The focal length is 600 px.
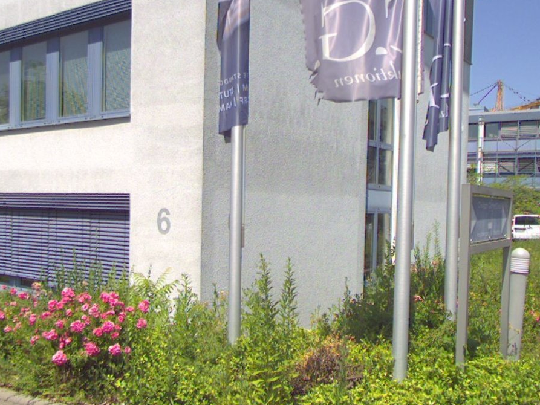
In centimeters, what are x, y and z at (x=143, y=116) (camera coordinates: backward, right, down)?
(-969, -207, -134)

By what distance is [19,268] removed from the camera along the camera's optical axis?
11793mm

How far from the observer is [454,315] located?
573 cm

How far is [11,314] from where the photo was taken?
22.4 feet

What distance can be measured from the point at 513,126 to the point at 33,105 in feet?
159

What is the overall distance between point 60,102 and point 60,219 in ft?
7.06

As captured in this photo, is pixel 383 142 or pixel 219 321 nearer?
pixel 219 321

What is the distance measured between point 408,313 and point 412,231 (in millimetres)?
1692

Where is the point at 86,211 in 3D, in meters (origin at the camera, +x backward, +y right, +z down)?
(-10.66, -3.32, 0.16)

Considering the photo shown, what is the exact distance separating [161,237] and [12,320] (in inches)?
133

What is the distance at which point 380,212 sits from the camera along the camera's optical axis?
1567cm

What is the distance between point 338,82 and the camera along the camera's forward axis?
4581 millimetres

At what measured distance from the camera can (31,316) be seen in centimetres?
663

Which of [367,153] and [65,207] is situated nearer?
[65,207]

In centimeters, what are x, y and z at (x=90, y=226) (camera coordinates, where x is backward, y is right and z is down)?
(-1061, -323, 42)

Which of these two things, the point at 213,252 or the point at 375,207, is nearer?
the point at 213,252

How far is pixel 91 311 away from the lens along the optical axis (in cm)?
489

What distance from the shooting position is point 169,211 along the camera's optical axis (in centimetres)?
937

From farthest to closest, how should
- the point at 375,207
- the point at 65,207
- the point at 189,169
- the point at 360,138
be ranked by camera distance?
the point at 375,207 → the point at 360,138 → the point at 65,207 → the point at 189,169

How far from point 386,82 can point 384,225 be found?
1135 centimetres

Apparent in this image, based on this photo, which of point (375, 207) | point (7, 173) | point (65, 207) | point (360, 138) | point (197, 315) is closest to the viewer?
point (197, 315)

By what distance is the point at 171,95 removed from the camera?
30.6 feet

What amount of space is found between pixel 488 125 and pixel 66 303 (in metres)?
58.1
